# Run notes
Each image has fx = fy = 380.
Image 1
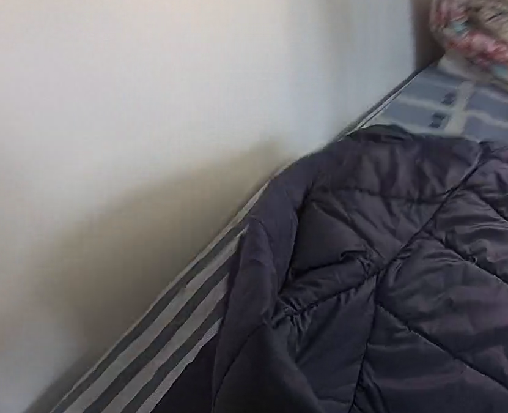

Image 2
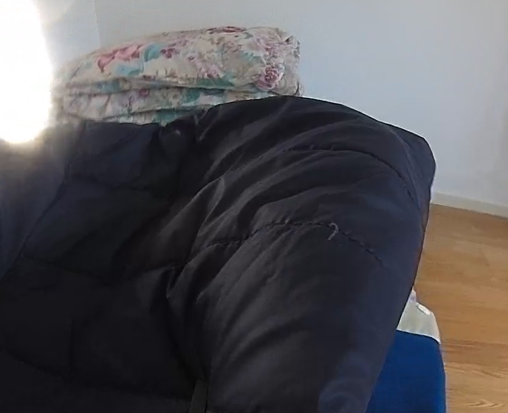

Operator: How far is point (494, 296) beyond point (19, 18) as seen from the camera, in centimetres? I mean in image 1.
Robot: Close to 4.7 cm.
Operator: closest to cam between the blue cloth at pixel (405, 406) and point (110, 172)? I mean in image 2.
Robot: Point (110, 172) is nearer the lens.
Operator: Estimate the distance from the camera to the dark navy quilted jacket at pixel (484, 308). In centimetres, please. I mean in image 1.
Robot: Maybe 24.4 cm.
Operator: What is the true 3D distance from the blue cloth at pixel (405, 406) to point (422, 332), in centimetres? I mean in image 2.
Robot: Roughly 8.9 cm in a straight line.
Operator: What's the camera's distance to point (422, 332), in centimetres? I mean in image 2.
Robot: That's 30.5 cm.
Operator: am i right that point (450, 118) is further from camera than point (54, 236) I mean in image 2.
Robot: Yes.
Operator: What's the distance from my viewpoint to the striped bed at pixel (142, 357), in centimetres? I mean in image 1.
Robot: The striped bed at pixel (142, 357) sits about 26.2 cm away.
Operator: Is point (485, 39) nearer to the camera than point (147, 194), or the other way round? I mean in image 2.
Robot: Point (147, 194) is nearer the lens.
